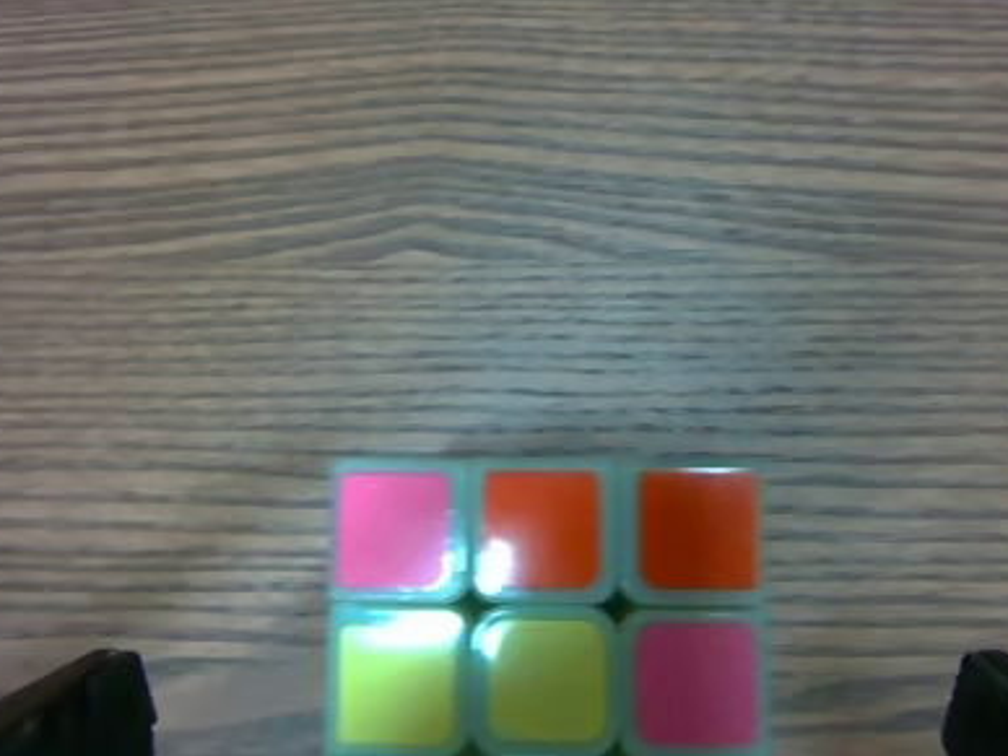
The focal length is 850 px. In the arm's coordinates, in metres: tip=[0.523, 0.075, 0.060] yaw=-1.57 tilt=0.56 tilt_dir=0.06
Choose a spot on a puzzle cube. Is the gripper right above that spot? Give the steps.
Puzzle cube: at (549, 655)
Where the gripper would land: (536, 684)
Error right in the picture ≈ 0.002 m
Error up in the picture ≈ 0.003 m
Picture right, in the arm's axes = (cos(yaw), sin(yaw)) = (cos(-1.57), sin(-1.57)) = (0.001, -1.000)
Picture up, in the arm's axes = (-sin(yaw), cos(yaw)) = (1.000, 0.001)
Move = error right × picture right + error up × picture up = 0.002 × (0.001, -1.000) + 0.003 × (1.000, 0.001) = (0.003, -0.002) m
New position = tip + move = (0.523, 0.075) + (0.003, -0.002) = (0.526, 0.073) m
Distance to move = √(0.003² + (-0.002)²) = 0.004 m
Lined up (within 0.02 m)? 0.004 < 0.02, so yes
